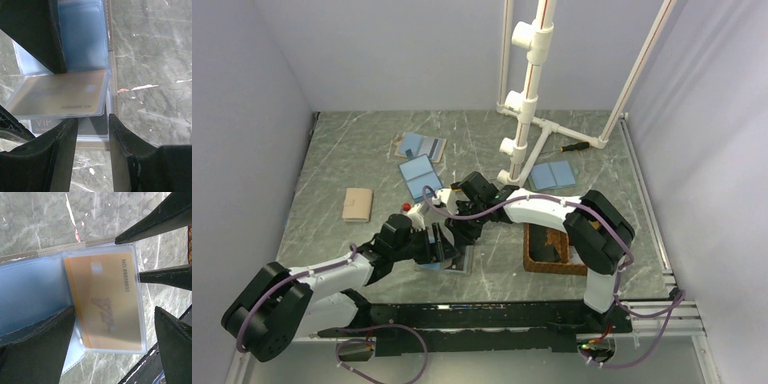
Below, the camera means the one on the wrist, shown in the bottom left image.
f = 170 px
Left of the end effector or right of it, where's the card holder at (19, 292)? left
